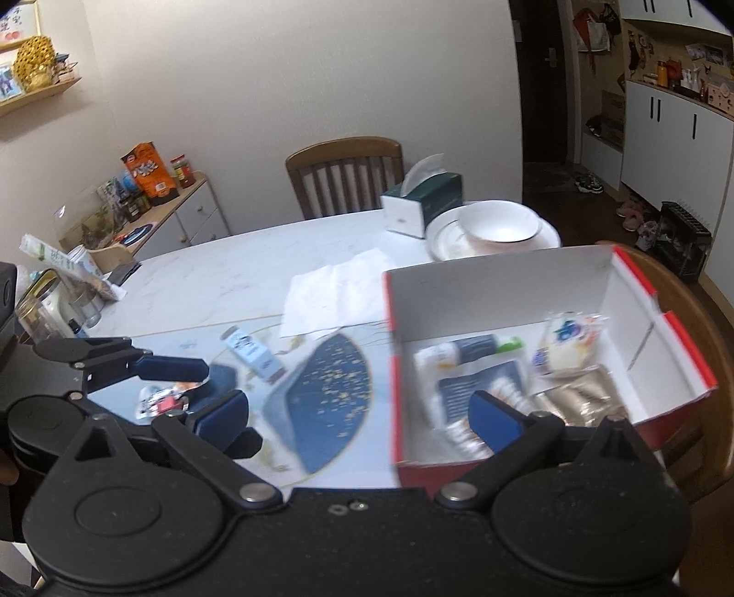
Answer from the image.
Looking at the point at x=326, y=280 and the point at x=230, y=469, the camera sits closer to the point at x=230, y=469.
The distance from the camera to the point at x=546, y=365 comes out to 31.9 cm.
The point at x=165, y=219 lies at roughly 98.0 cm from the camera.
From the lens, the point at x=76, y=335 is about 56.4 cm away.
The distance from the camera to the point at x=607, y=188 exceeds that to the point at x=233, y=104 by 98.1 cm.
